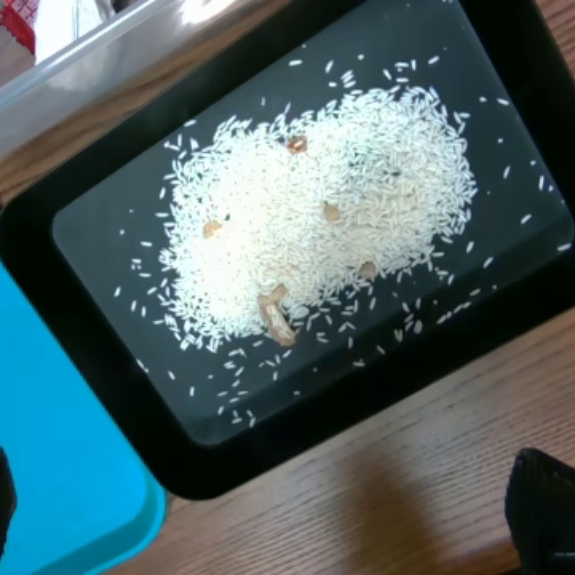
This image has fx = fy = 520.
Looking at the gripper, is the black tray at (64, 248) off to its left or its right?

left

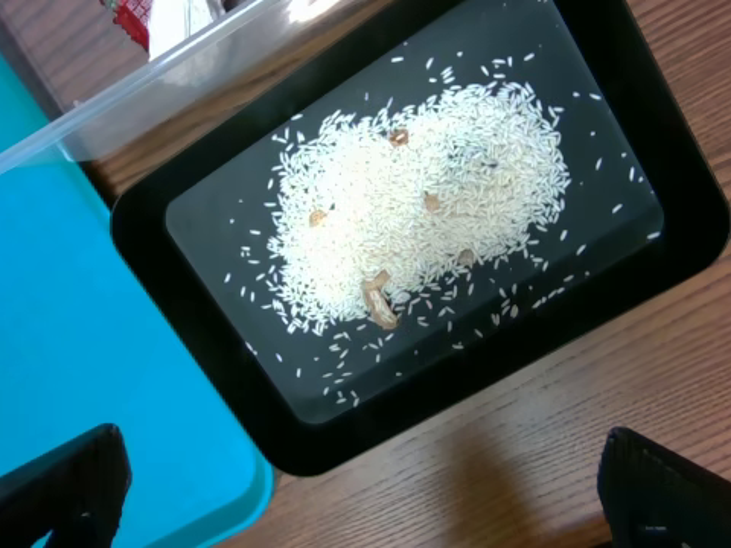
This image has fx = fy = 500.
Looking at the gripper, is the black tray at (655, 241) off to its left or its right?

right

